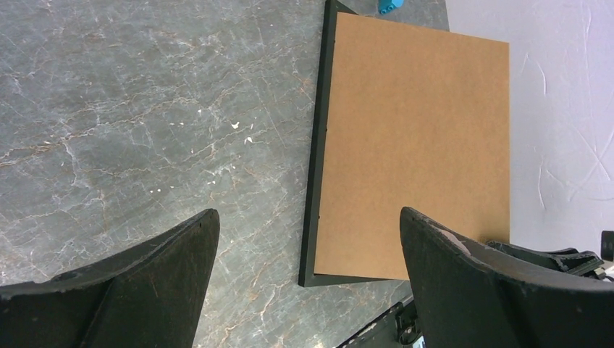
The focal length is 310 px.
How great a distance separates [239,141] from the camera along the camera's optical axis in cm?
39.2

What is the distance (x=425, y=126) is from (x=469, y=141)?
0.075 m

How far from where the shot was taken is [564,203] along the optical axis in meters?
0.670

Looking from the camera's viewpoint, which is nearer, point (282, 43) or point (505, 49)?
point (282, 43)

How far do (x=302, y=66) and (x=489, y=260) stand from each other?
424 mm

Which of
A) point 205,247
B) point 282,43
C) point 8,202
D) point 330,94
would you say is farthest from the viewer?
point 330,94

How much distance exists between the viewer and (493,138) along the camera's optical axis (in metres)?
0.492

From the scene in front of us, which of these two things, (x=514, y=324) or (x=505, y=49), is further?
(x=505, y=49)

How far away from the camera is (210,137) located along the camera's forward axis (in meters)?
0.369

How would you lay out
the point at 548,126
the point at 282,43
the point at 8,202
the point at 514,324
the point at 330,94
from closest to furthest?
the point at 514,324, the point at 8,202, the point at 282,43, the point at 330,94, the point at 548,126

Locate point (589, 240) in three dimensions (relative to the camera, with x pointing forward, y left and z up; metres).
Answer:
(0.651, -0.583, -0.137)

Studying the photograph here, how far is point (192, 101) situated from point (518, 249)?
0.480 metres

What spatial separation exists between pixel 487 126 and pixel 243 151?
38.0cm

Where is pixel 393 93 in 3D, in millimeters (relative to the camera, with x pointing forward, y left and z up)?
(484, -126, 127)

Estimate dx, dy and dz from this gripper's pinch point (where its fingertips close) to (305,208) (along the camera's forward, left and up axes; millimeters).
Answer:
(303, 8, -29)

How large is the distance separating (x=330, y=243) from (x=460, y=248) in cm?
37.5

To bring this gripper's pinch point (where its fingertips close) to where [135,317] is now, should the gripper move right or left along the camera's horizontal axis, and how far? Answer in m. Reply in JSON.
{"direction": "left", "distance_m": 0.042}

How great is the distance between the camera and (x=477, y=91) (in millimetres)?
494

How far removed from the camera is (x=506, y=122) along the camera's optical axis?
0.496 meters

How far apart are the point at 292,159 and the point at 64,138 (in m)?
0.254

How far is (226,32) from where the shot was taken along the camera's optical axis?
38.7cm

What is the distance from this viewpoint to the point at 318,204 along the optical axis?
0.455 meters

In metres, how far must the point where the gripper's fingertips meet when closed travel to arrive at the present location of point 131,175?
0.247

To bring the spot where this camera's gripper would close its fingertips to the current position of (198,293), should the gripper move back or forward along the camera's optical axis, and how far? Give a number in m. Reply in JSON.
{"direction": "back", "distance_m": 0.030}

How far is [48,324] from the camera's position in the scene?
54 mm

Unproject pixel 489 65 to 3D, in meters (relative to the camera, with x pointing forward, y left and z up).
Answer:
(0.499, -0.284, 0.176)
